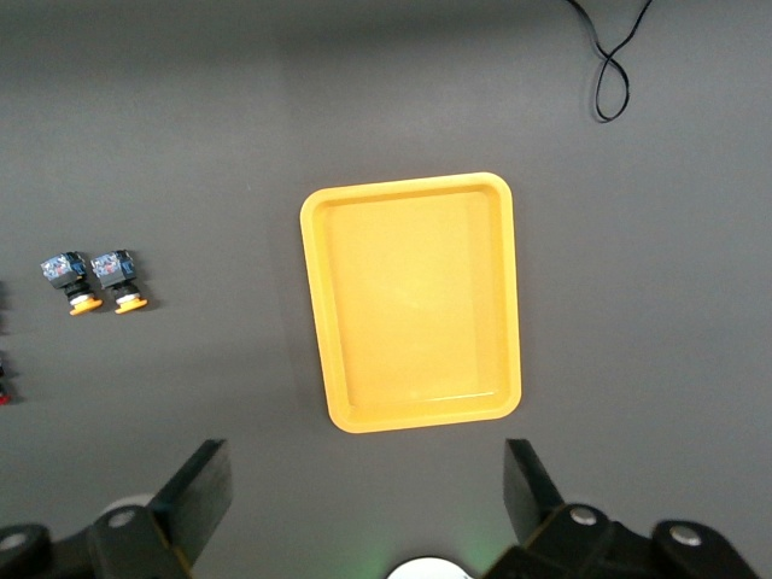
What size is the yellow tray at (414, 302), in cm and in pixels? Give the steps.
True size ≈ 33.9 cm
Opposite edges: (403, 181), (428, 426)
Size in pixels = √((428 - 403)² + (426 - 181)²) = 246 px
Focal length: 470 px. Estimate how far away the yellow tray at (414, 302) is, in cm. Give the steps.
Depth = focal length × true size / size in pixels = 470 × 33.9 / 246 = 64.8 cm
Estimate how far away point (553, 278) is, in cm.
63.4
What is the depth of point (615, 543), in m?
0.099
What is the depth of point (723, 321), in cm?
64.9
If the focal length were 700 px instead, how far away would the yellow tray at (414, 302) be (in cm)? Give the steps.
Depth = focal length × true size / size in pixels = 700 × 33.9 / 246 = 96.5 cm
